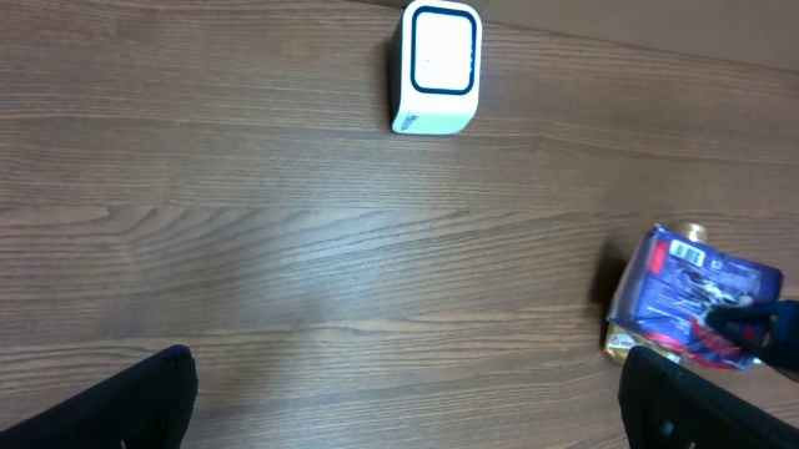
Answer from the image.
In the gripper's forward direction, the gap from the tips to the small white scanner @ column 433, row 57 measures 0.38 meters.
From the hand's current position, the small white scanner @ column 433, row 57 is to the right.
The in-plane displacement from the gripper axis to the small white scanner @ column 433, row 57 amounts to 0.03 meters right and 0.04 meters up.
